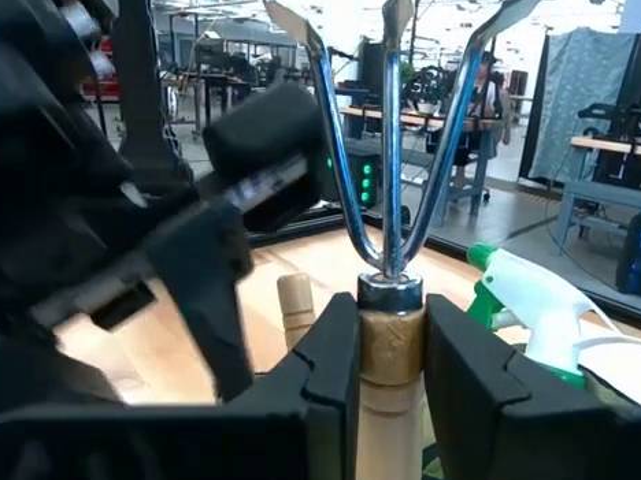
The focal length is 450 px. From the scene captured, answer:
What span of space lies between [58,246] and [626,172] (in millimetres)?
3359

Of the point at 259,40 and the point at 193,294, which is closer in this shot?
the point at 193,294

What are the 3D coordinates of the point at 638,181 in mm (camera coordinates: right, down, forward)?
(2051, -380, 2707)

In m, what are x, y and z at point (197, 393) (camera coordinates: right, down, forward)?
(-0.100, 0.127, 0.375)

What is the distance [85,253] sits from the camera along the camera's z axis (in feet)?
0.49

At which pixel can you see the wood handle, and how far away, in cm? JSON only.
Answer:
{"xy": [389, 405], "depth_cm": 10.1}

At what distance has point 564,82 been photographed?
3.91m

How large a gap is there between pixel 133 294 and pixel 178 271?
0.04 m

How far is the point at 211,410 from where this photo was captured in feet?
0.12

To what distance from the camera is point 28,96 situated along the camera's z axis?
0.11 metres

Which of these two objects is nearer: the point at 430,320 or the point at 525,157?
the point at 430,320

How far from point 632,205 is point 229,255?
3191 millimetres

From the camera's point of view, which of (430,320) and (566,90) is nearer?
(430,320)

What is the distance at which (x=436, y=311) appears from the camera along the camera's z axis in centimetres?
9.2

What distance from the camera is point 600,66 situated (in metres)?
3.61

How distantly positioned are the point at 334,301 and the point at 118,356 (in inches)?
15.05

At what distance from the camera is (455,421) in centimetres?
7.7

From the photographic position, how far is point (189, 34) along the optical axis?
14.565 feet
